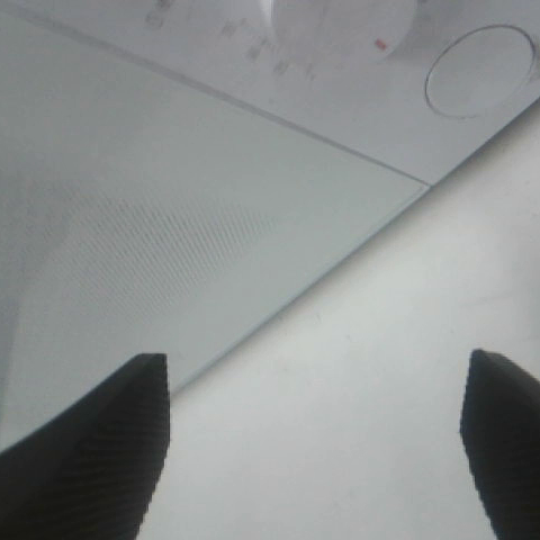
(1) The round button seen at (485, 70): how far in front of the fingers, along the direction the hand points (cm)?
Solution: 8 cm.
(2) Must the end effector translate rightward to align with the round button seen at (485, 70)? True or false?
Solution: True.
